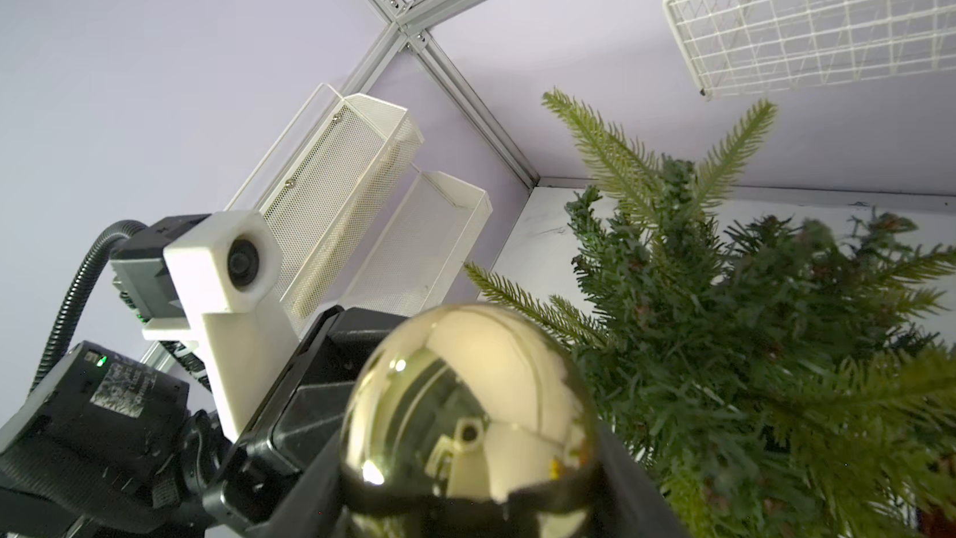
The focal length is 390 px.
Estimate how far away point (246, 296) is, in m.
0.150
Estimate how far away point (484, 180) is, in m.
0.780
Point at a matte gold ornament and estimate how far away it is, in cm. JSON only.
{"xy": [469, 433], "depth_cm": 6.6}
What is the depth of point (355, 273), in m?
0.626
